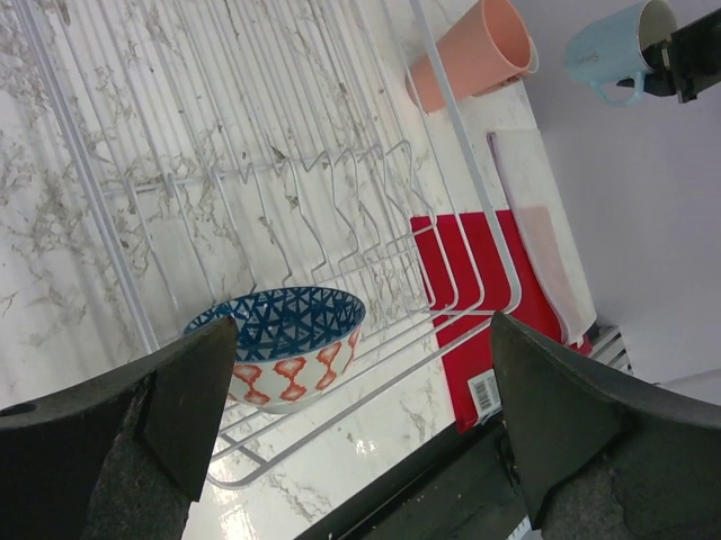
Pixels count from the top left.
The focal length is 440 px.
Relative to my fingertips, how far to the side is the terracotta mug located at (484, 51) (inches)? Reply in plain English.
Measured sideways from the fingers, the position of the terracotta mug located at (484, 51) is 4.8 inches to the right.

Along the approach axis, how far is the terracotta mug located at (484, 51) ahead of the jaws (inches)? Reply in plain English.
In the gripper's forward direction, the gap from the tips to the terracotta mug located at (484, 51) measures 14.8 inches.

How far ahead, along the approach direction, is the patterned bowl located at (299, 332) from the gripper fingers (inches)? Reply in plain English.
Ignoring sideways offset, the patterned bowl located at (299, 332) is ahead of the fingertips along the tool axis by 3.9 inches.

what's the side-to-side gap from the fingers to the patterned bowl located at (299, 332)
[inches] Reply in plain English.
I need to move sideways to line up with the patterned bowl located at (299, 332), and the move is 2.0 inches to the left.

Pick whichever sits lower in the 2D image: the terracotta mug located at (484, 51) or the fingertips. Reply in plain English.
The fingertips are lower in the 2D image.

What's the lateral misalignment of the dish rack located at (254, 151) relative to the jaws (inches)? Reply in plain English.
Measured sideways from the fingers, the position of the dish rack located at (254, 151) is 3.9 inches to the left.

